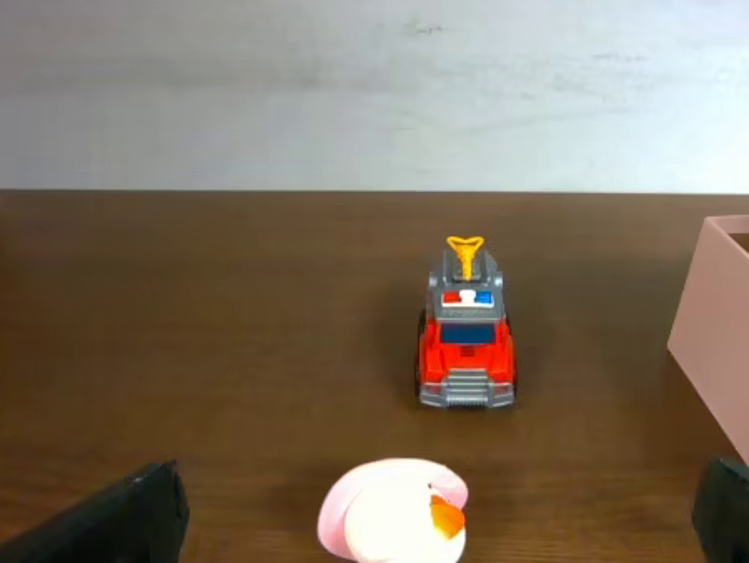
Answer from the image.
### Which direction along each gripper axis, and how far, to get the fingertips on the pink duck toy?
21 mm to the left, 113 mm down and 94 mm forward.

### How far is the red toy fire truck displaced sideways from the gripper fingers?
13 mm to the right.

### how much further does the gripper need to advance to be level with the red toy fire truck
Approx. 206 mm.

